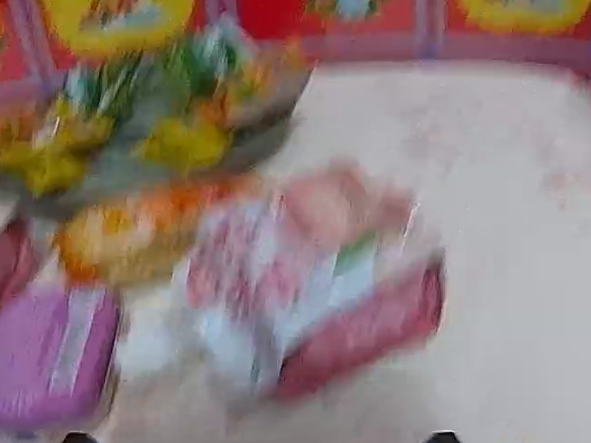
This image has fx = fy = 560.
Q: If each object's y is its pixel distance from the top edge of the image, which is farther from zero, the purple packet at column 42, row 357 or the orange packet at column 145, row 230?
A: the purple packet
Q: Would it be a mistake to describe the purple packet at column 42, row 357 as being to the left of the dark pink packet at column 362, row 330 in this photo?
A: no
Q: Which of the purple packet at column 42, row 357 or the orange packet at column 145, row 230 survives longer if the picture is cropped upward from its bottom?
A: the orange packet
Q: Where, left or right, would the orange packet at column 145, row 230 be in a top-bottom flipped copy of the picture?
A: left
Q: Pulling the orange packet at column 145, row 230 to centre it in the picture: is the leading edge its left or right side?
A: right
